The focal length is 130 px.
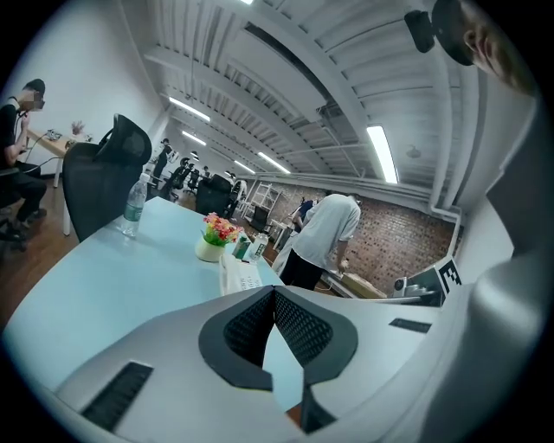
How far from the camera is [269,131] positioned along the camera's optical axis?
129.31 inches

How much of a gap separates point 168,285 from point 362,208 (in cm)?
341.3

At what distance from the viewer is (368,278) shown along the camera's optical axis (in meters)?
2.189

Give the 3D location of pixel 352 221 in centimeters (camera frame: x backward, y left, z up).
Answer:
(-105.2, -68.3, -2.4)

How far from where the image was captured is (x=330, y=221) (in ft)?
3.629

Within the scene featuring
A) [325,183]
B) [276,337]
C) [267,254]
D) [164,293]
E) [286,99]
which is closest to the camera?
[164,293]

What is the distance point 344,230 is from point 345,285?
58.3cm

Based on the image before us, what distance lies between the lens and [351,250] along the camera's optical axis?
2.638m

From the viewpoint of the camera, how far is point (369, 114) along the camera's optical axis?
1379 millimetres

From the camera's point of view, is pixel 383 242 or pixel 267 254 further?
pixel 267 254

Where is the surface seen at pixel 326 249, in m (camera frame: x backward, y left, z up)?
(-1.112, -0.464, -0.273)

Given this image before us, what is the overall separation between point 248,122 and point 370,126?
3.296 meters

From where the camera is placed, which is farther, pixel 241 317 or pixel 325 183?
pixel 325 183

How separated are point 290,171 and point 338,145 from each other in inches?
102.49

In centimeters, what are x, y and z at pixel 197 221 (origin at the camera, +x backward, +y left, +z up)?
(-84.6, 54.4, -1.3)

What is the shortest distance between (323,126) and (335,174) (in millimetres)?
2133

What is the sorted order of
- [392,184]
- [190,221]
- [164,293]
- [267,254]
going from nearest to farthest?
[164,293] → [190,221] → [392,184] → [267,254]

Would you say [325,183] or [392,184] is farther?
[325,183]

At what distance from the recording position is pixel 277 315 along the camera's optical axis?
0.092 meters

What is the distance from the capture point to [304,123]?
2380mm

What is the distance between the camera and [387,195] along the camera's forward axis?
224.0 centimetres

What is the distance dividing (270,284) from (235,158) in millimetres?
5586

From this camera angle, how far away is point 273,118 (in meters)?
2.424
